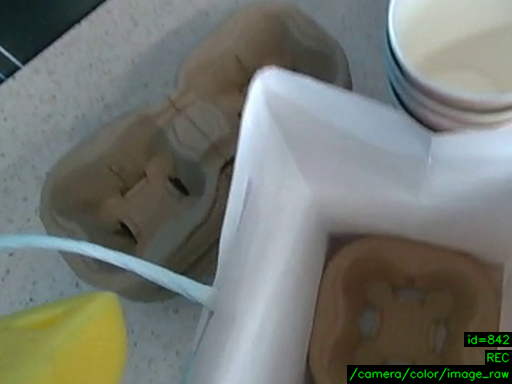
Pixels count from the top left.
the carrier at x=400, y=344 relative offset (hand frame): Right by 0.052 m, down by 0.226 m and forward by 0.193 m.
